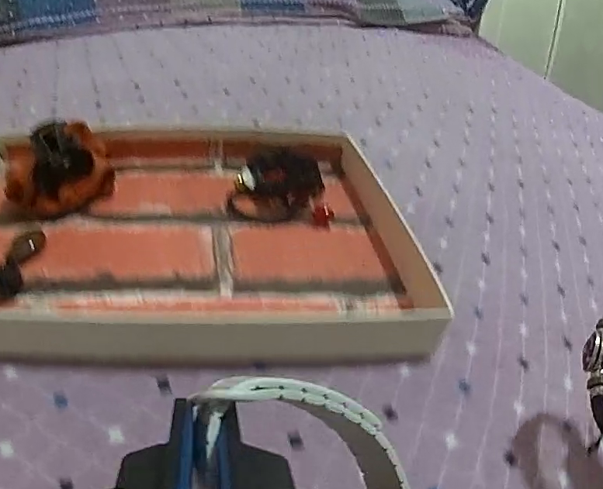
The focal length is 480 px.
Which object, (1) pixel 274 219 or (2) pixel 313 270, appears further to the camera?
(1) pixel 274 219

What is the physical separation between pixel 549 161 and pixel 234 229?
476 millimetres

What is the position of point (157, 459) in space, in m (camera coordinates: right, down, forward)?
(-0.026, 0.041, 0.082)

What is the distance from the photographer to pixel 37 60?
0.69 meters

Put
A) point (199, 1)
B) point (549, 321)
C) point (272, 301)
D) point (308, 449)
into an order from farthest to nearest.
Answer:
point (199, 1) → point (549, 321) → point (272, 301) → point (308, 449)

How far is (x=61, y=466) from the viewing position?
0.17m

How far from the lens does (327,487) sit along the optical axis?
19.3cm

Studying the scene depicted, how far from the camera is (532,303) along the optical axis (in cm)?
33.2

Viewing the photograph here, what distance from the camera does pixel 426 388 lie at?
0.25m

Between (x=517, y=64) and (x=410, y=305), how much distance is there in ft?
3.76

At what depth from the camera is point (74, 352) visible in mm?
220

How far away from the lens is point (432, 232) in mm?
390

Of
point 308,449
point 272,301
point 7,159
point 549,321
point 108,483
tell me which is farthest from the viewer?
point 7,159

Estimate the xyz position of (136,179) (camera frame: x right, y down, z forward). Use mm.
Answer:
(-137, -57, 384)

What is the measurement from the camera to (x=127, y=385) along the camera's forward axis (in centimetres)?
22.0

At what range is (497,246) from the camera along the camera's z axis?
1.278ft

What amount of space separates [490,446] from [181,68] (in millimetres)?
635

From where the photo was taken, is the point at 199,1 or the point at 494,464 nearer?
the point at 494,464

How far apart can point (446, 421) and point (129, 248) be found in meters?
0.23

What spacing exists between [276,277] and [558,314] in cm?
21.8

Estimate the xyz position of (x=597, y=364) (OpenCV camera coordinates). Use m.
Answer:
(0.141, 0.050, 0.187)

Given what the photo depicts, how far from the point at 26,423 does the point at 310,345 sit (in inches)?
5.83

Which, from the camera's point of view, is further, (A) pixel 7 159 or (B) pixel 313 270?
(A) pixel 7 159
